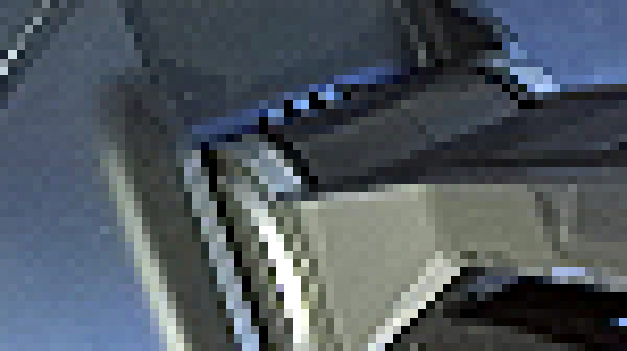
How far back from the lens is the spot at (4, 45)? 38.4 centimeters
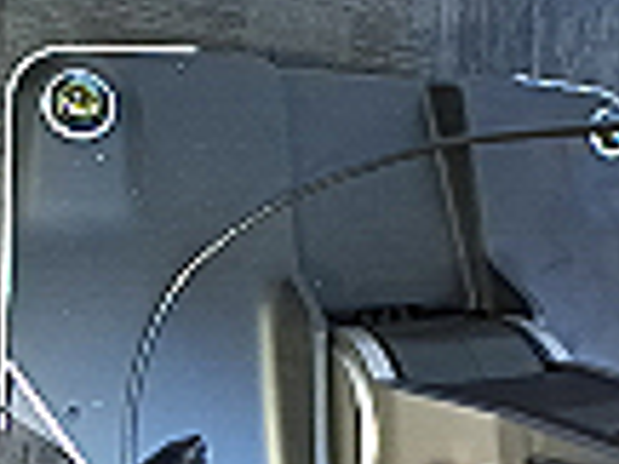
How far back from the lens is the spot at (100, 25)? 66.1 centimeters
